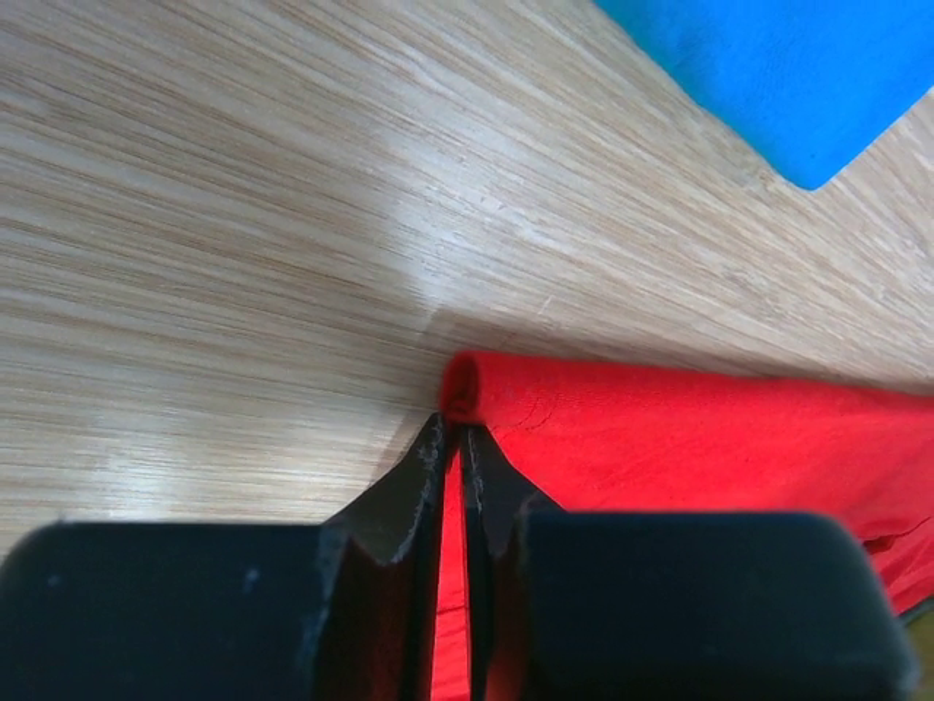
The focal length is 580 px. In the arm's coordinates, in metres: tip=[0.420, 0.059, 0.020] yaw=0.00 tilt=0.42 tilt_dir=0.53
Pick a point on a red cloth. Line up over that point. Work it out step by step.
Red cloth: pixel (604, 434)
Going straight down, the gripper lands at: (447, 408)
Offset right in the image ≈ 0.049 m
Offset up in the image ≈ -0.022 m
Image right, in the arm's axes = (cos(yaw), sin(yaw)) = (cos(0.00), sin(0.00)) = (1.000, 0.000)
Image up, in the arm's axes = (-sin(yaw), cos(yaw)) = (0.000, 1.000)
Move = offset right · image right + offset up · image up = 0.049 · (1.000, 0.000) + (-0.022) · (0.000, 1.000) = (0.049, -0.022) m
Goal = tip + move = (0.420, 0.059) + (0.049, -0.022) = (0.469, 0.037) m
Distance to move = √(0.049² + (-0.022)²) = 0.054 m
Lined up already (within 0.02 m)? 0.054 ≥ 0.02, so no
